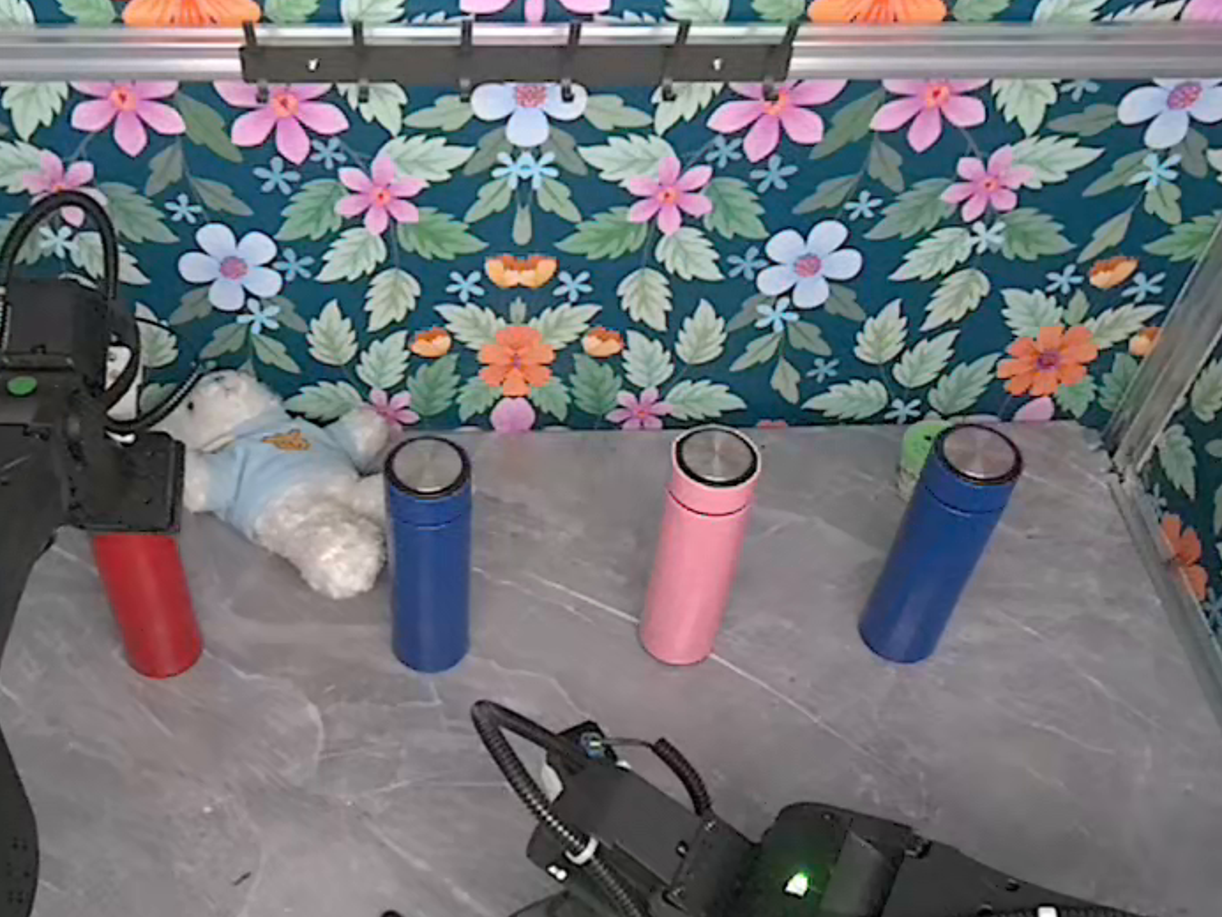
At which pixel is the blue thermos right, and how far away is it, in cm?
(942, 539), 96.7 cm
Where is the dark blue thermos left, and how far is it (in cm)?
(429, 509), 91.8 cm
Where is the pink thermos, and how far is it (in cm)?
(696, 545), 96.5 cm
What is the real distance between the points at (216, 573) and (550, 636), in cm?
29.5
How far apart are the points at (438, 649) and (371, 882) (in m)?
0.203
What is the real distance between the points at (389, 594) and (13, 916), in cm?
48.6
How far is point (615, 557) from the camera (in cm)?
113.8
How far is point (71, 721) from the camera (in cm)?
103.4
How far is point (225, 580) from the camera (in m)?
1.128
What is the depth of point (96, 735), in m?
1.024
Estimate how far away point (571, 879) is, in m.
0.592
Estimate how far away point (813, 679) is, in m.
1.062
